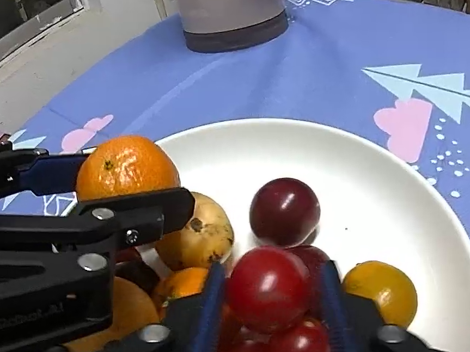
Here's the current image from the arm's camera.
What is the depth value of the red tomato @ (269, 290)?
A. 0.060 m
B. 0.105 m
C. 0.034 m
B.

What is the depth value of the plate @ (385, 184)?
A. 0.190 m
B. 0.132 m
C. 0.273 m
A.

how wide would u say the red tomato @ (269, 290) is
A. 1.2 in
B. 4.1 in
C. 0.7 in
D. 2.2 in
A.

